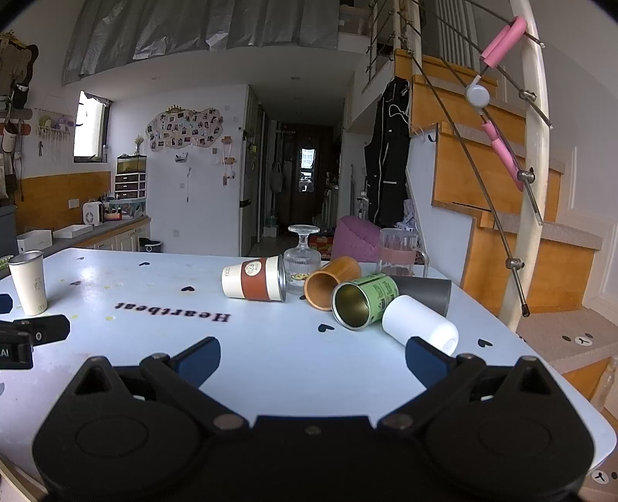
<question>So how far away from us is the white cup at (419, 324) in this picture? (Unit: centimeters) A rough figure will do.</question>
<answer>34</answer>
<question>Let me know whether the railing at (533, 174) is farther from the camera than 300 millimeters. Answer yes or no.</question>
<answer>yes</answer>
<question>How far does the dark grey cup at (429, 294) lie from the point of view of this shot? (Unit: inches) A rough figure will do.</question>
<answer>17</answer>
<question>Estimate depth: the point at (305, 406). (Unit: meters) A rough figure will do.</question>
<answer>0.26</answer>
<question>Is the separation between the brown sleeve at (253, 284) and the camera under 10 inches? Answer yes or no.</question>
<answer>no</answer>
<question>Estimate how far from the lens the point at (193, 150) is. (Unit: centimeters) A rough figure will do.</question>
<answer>258</answer>
